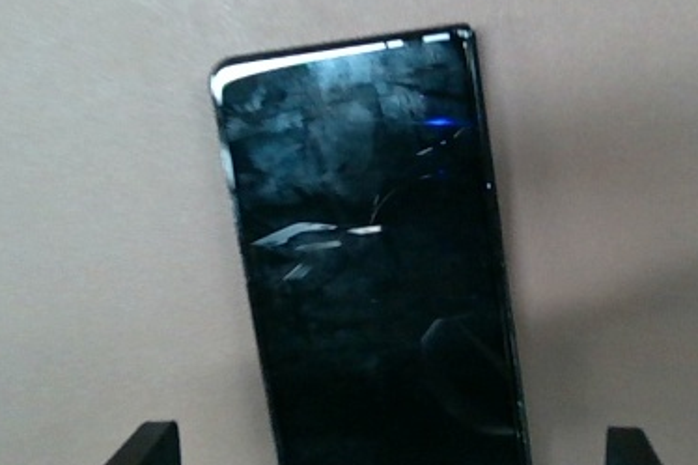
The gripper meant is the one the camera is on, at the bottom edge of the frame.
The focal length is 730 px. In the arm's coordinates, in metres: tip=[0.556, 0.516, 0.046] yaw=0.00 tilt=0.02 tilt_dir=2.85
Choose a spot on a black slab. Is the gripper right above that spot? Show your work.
Black slab: at (377, 299)
Going straight down, the gripper lands at: (409, 383)
Error right in the picture ≈ -0.008 m
Error up in the picture ≈ 0.024 m
Picture right, in the arm's axes = (cos(yaw), sin(yaw)) = (cos(0.00), sin(0.00)) = (1.000, 0.000)
Picture up, in the arm's axes = (-sin(yaw), cos(yaw)) = (0.000, 1.000)
Move = error right · picture right + error up · picture up = -0.008 · (1.000, 0.000) + 0.024 · (0.000, 1.000) = (-0.008, 0.024) m
Target = tip + move = (0.556, 0.516) + (-0.008, 0.024) = (0.548, 0.540) m
Length of the move = √((-0.008)² + 0.024²) = 0.025 m
Lined up (within 0.02 m)? 0.025 ≥ 0.02, so no
